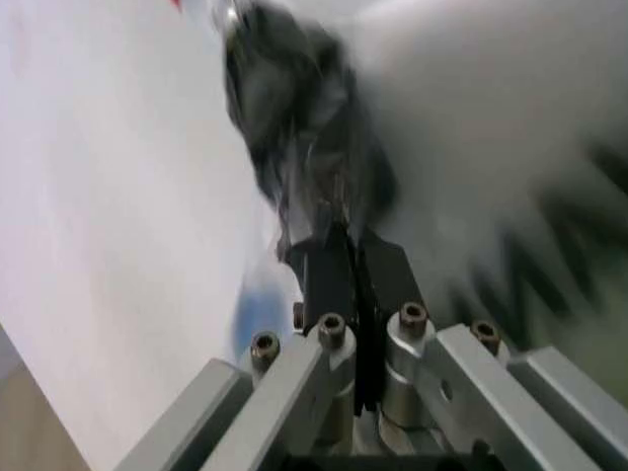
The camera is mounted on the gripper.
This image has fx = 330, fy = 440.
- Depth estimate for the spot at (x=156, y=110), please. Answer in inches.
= 10.3
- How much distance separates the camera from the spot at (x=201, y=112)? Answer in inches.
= 9.3
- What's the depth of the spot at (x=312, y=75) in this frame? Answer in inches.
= 5.2
